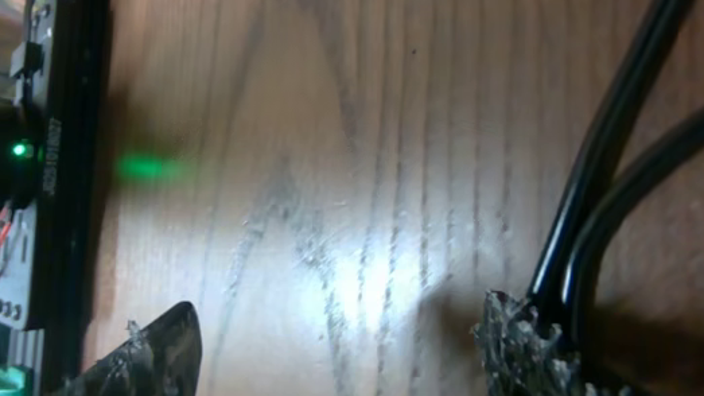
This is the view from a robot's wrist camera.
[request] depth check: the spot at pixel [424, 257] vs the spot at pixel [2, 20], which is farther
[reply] The spot at pixel [2, 20].
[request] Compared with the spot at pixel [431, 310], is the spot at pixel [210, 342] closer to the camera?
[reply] No.
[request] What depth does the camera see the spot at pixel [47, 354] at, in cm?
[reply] 23.7 centimeters.
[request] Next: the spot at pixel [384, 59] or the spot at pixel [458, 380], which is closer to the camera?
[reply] The spot at pixel [458, 380].
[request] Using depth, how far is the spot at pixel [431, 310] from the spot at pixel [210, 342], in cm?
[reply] 9.9 centimeters.
